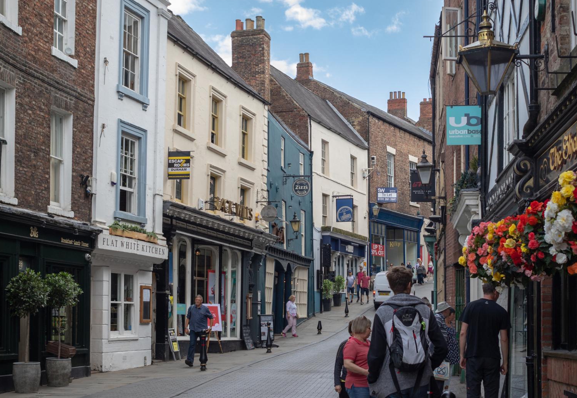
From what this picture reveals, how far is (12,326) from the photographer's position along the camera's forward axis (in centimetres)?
1630

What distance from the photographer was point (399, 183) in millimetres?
54737

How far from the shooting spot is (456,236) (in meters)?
21.0

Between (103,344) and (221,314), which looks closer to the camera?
(103,344)

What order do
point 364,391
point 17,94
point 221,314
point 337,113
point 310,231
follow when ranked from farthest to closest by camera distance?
point 337,113 → point 310,231 → point 221,314 → point 17,94 → point 364,391

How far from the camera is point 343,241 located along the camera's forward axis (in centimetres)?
4623

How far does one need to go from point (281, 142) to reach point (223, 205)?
9.25 meters

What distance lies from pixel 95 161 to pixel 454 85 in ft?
30.4

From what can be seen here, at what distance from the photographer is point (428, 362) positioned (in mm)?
7171

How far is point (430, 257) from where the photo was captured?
52.3m

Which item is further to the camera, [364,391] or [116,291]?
[116,291]

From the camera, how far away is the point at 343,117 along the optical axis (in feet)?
172

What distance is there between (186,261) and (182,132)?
148 inches

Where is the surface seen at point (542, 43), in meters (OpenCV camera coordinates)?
(2.87, -1.76, 9.71)

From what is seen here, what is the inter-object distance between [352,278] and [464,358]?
36180 mm

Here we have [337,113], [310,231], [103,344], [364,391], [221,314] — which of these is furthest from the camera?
[337,113]

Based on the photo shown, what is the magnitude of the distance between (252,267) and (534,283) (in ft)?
72.9

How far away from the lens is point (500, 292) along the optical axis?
1178 centimetres

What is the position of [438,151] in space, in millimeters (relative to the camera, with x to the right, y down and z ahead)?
(5351, -1717, 30784)

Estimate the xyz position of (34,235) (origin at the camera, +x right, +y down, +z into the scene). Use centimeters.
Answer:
(-502, 72, 1718)

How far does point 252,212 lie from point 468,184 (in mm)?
14398

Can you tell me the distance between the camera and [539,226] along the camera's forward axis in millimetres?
7003

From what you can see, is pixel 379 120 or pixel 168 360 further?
pixel 379 120
